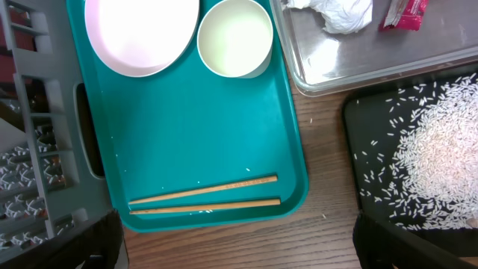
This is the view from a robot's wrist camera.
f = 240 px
> Would a gripper starting at the left edge of the image have more or less risk of hitting the red wrapper seen at (404, 18) than one at the right edge?
less
> Suppose the camera were aimed squarely at the thin wooden chopstick seen at (271, 178). Which way, left or right, should it pan to center the red wrapper seen at (404, 18)?
right
> Answer true or false: in the wrist camera view, the gripper is to the left of the thin wooden chopstick seen at (271, 178).
true
> If an object at the centre and the pink plate seen at (140, 30) were listed from left to right, would the pink plate seen at (140, 30) be listed after or before the centre object?
before
> If you had to point to where the pink plate seen at (140, 30) isn't, would you point left or right of centre?
right
